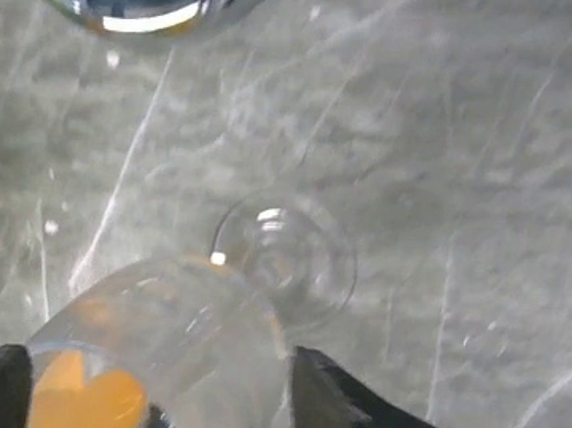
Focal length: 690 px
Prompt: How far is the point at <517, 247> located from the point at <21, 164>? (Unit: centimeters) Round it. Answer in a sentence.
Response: The actual distance between the point at <517, 247> and the point at <21, 164> is close to 24 cm.

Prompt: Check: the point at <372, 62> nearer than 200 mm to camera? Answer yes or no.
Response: No

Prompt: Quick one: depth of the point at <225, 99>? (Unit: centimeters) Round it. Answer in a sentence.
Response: Looking through the camera, the point at <225, 99> is about 32 cm away.

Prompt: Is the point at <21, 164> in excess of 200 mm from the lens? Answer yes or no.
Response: Yes

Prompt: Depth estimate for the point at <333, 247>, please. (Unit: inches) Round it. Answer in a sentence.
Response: In camera coordinates, the point at <333, 247> has a depth of 13 in.

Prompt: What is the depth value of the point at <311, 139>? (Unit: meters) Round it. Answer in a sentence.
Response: The depth of the point at <311, 139> is 0.31 m.

